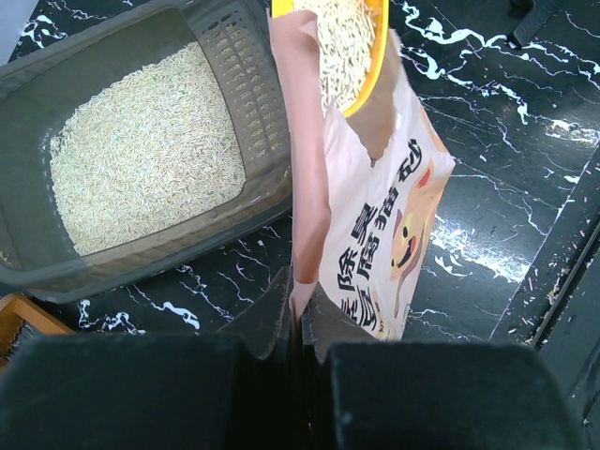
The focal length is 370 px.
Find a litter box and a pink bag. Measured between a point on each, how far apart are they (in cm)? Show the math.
Litter box: pixel (44, 84), depth ≈ 39.9 cm
Pink bag: pixel (371, 171), depth ≈ 17.3 cm
Gap across the image ≈ 34.3 cm
Depth gap = 39.9 - 17.3 = 22.6 cm
Distance = √(gap across the image² + depth gap²) = √(34.3² + 22.6²) = 41.1 cm
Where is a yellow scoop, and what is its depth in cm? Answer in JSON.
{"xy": [380, 14], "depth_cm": 16.9}
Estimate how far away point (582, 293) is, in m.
0.354
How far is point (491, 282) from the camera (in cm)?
37.0
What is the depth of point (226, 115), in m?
0.408
